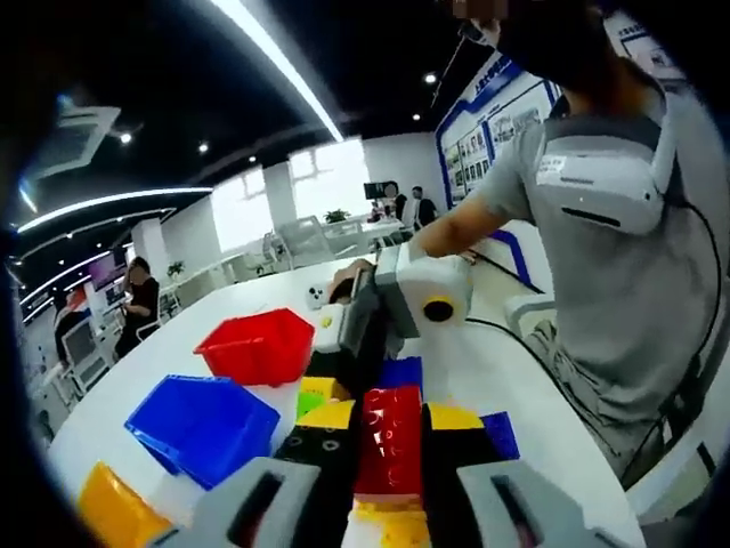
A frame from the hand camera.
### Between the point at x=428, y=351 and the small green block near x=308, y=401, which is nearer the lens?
small green block near x=308, y=401

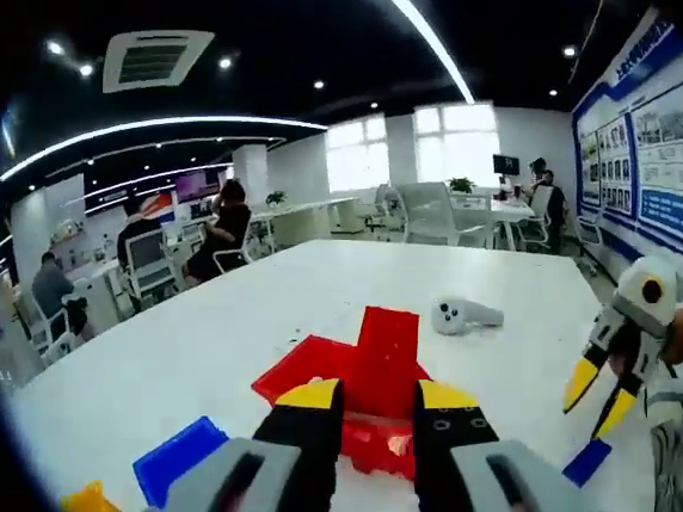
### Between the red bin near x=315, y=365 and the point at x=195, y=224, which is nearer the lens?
red bin near x=315, y=365

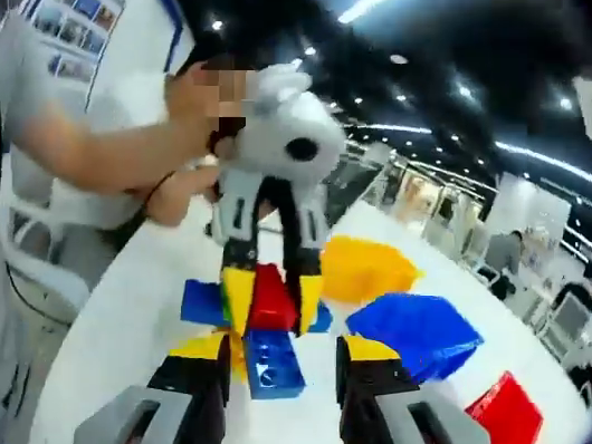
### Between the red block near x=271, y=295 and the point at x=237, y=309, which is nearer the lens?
point at x=237, y=309

